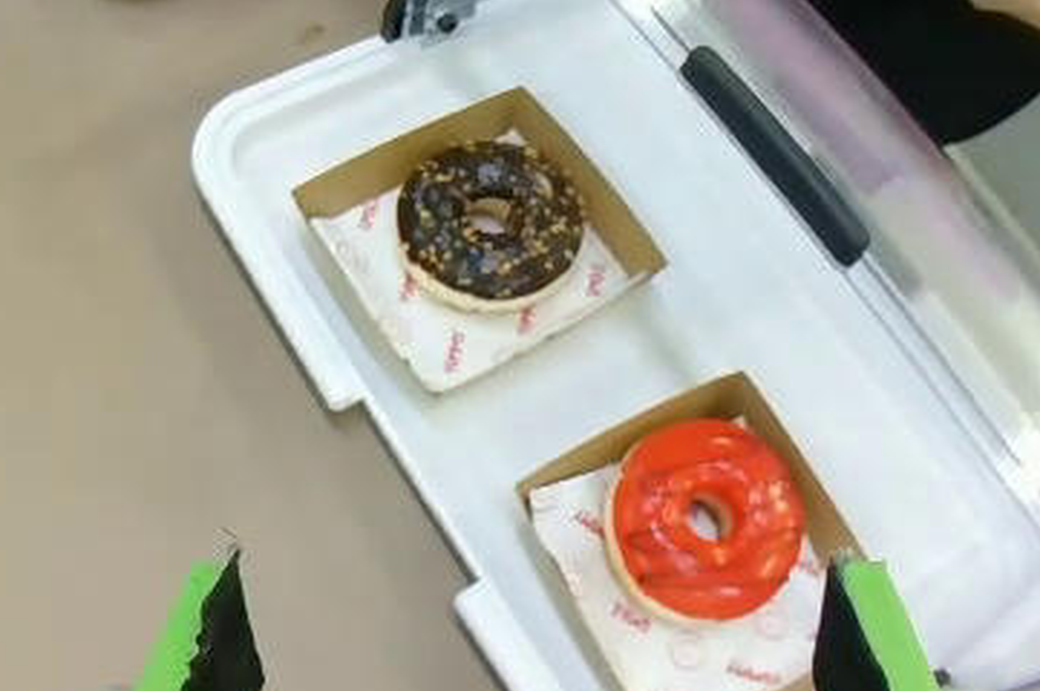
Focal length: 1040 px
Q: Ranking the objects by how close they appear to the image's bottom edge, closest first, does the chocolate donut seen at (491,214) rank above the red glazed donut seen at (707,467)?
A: No
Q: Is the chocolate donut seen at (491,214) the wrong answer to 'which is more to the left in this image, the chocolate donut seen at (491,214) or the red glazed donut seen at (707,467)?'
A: No
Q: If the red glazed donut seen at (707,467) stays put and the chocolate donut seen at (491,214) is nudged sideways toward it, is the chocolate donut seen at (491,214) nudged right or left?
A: Right
